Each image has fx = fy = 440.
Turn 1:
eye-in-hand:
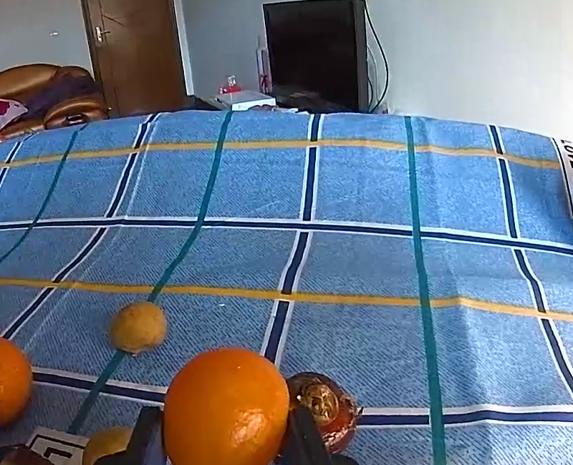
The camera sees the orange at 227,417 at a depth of 9.7 centimeters.
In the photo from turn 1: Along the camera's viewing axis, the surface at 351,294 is 24.3 centimeters out.
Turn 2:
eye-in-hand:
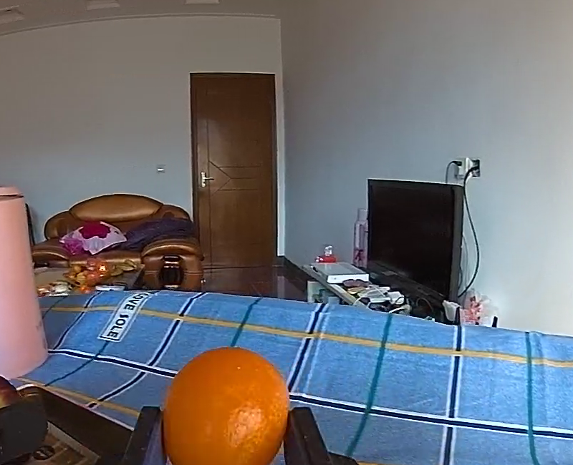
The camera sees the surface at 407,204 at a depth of 186.7 centimeters.
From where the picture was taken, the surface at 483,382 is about 36.9 centimeters away.
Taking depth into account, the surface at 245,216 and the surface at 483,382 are 423.9 centimeters apart.
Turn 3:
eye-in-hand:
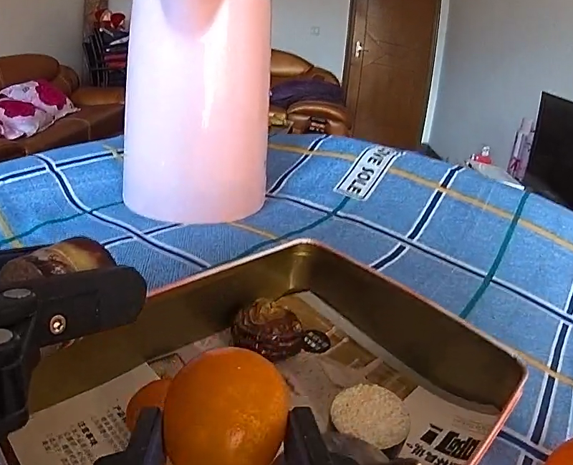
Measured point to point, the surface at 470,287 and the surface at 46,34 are 404.3 centimeters apart.
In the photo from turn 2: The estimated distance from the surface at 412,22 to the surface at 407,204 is 96.3 centimeters.
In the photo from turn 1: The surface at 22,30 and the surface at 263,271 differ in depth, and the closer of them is the surface at 263,271.
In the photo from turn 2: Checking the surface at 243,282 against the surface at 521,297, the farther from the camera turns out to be the surface at 243,282.
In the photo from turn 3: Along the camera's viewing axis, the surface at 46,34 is 319.2 centimeters out.
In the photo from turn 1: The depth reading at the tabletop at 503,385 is 17.7 centimeters.
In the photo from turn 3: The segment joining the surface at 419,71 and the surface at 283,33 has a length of 135.3 centimeters.
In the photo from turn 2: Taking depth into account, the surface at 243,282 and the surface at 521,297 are 296.6 centimeters apart.
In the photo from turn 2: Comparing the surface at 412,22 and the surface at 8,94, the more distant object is the surface at 8,94.
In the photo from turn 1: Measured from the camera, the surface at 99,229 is 32.1 centimeters away.
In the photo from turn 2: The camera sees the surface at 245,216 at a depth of 455.3 centimeters.
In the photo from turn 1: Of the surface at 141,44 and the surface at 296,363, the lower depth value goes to the surface at 296,363.
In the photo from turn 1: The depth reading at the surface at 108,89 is 389.7 centimeters.
